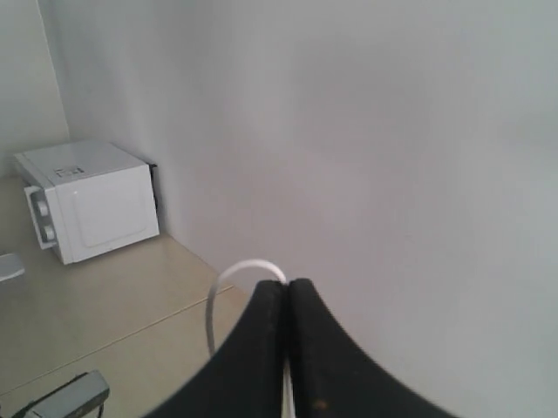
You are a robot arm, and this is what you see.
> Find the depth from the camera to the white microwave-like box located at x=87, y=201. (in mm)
Around 1239 millimetres.
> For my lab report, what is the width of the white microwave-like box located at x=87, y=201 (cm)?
I'd estimate 35.1 centimetres.
